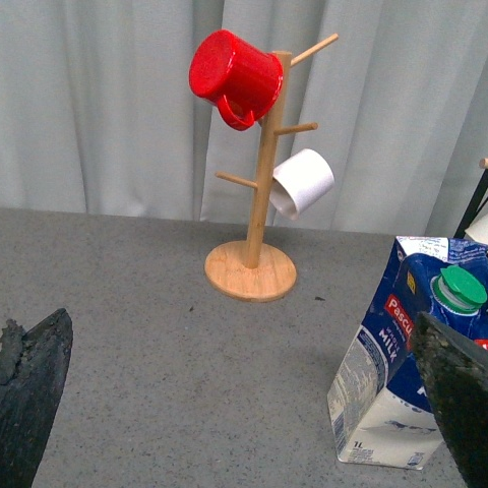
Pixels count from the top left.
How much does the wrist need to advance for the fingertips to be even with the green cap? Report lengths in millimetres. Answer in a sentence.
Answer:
Depth-wise, along the approach, the green cap lies in front of the fingers by 133 millimeters.
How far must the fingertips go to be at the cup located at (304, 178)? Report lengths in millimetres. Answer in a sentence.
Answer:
Right now, the cup located at (304, 178) is 430 millimeters from the gripper tips.
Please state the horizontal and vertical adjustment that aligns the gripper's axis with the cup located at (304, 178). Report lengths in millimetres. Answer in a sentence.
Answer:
The sideways and vertical offset from the gripper's axis to the cup located at (304, 178) is 120 millimeters right and 104 millimeters down.
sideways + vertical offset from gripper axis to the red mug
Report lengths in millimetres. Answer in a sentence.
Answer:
Lining up the fingers on the red mug means moving them 27 millimeters right and 20 millimeters up.
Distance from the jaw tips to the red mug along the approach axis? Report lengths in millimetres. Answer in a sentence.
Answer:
In the gripper's forward direction, the gap from the tips to the red mug measures 332 millimeters.
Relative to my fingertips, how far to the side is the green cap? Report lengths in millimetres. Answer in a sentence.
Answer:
For the fingers to line up with the green cap, the hand should shift 158 millimeters right.
